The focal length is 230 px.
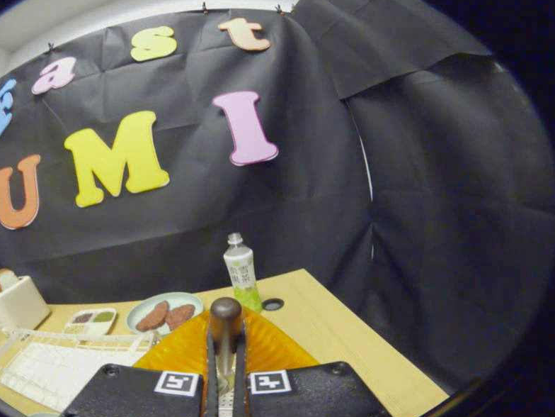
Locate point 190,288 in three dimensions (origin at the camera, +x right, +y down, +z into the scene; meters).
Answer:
(-0.282, 0.312, 0.684)

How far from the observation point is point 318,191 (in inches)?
32.81

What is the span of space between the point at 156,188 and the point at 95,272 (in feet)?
1.313

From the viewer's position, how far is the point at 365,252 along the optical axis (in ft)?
2.980

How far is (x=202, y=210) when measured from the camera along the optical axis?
2.278 feet

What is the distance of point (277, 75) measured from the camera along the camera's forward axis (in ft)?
2.511

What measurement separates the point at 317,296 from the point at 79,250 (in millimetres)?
759

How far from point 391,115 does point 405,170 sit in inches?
8.38

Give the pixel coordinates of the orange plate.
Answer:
[185,346]

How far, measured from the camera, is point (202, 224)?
695 mm

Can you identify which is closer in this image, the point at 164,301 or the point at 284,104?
the point at 164,301

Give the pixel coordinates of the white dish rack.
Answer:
(50, 364)

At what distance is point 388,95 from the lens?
61.5 centimetres

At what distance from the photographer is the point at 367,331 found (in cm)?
33.7

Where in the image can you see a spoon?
(226,328)

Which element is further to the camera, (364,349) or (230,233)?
(230,233)

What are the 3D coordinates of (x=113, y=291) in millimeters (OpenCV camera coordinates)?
(-541, 324, 577)

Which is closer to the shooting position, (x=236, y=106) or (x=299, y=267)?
(x=236, y=106)

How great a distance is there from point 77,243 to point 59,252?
0.312 feet

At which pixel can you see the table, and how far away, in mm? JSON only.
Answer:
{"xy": [333, 335], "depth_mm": 346}

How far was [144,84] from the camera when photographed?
61.4cm
